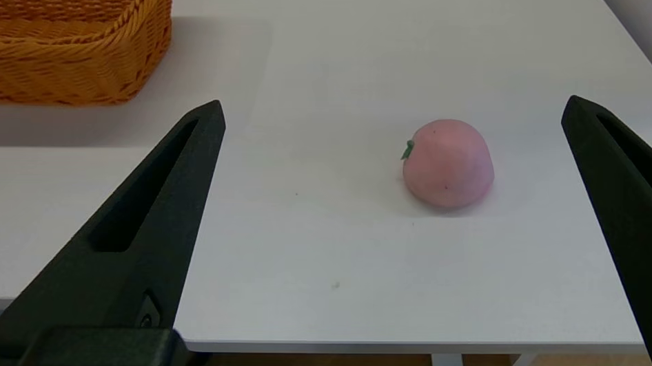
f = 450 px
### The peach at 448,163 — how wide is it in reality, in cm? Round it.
Somewhere near 6 cm.

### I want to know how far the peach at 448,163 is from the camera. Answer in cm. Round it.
The camera is 27 cm from the peach at 448,163.

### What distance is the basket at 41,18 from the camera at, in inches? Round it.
Close to 19 in.

